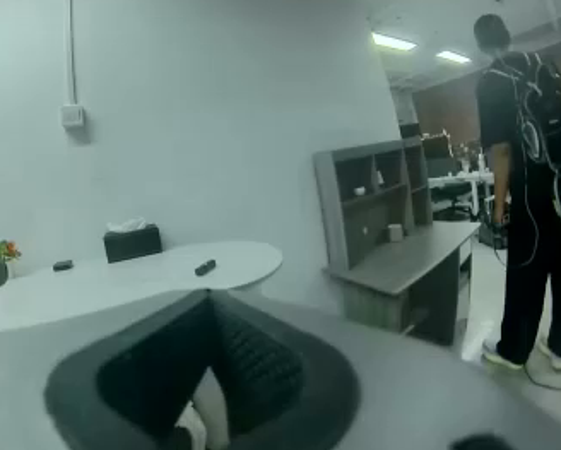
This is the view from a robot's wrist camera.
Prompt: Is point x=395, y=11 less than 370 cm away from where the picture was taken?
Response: Yes.

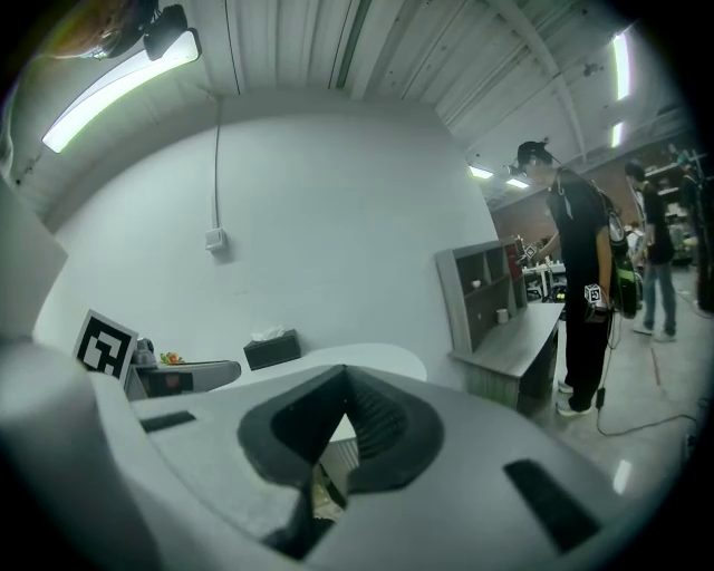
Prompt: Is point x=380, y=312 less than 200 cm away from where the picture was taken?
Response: Yes.

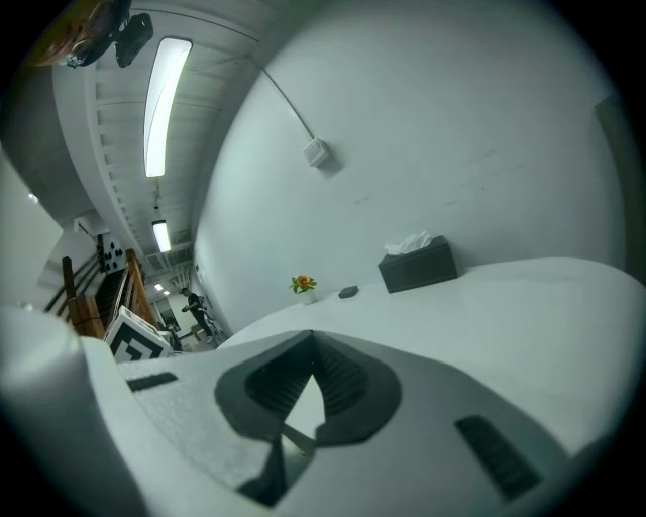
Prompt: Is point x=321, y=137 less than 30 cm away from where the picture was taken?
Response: No.

